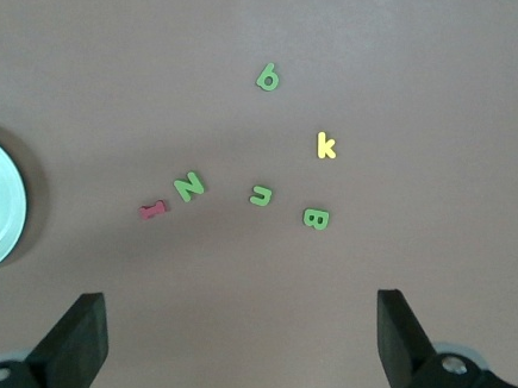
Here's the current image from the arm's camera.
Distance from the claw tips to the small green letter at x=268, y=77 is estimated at 17.1 inches.
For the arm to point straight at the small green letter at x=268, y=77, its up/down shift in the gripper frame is 3.0 inches up.
